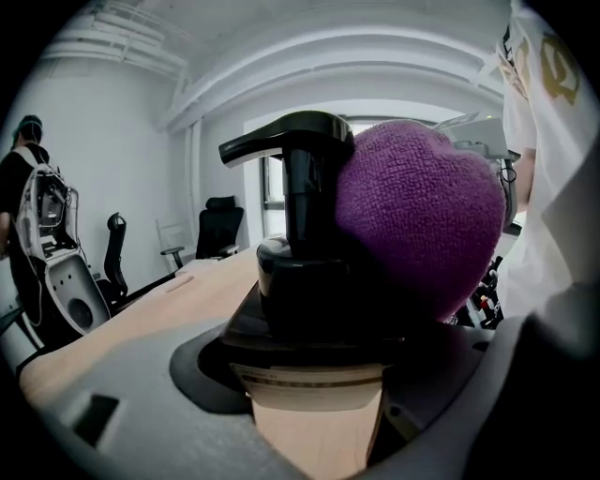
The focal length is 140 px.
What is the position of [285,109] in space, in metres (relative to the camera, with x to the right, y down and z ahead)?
(-0.175, -1.151, 0.974)

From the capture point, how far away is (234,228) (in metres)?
1.312

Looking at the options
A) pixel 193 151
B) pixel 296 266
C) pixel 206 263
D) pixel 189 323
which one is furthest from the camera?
pixel 193 151

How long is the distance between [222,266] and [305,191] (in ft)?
1.813

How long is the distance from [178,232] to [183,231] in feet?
0.231

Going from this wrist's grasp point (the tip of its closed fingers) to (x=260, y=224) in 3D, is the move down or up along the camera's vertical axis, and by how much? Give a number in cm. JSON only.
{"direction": "up", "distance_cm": 24.0}

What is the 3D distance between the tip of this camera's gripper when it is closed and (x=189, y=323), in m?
0.325

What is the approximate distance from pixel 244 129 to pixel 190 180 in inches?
33.31

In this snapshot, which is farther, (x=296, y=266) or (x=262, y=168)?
(x=262, y=168)

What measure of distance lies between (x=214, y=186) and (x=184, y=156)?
64.6cm

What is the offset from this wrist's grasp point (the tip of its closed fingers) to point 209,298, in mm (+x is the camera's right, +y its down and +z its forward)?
(-270, 106, 219)

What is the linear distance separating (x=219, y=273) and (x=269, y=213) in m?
1.281

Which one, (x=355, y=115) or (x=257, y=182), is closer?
(x=355, y=115)

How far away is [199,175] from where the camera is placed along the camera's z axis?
1.338m

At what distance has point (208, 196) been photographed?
1528mm

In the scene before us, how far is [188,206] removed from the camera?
1.396 meters

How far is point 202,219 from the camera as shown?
51.20 inches

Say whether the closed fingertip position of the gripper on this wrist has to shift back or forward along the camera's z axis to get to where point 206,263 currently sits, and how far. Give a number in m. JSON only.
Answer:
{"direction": "forward", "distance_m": 0.884}

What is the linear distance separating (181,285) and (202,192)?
5.132ft

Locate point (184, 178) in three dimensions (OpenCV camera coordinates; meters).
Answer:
(-1.613, -0.825, 1.462)

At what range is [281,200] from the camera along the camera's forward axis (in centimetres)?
159.4

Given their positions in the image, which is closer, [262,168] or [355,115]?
[355,115]

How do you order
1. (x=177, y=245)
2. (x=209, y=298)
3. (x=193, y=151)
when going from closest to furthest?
(x=209, y=298), (x=193, y=151), (x=177, y=245)

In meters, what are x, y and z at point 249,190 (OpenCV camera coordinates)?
(-0.586, -0.524, 1.395)

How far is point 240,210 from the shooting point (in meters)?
1.360

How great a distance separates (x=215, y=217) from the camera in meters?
1.322

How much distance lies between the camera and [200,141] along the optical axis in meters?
1.247
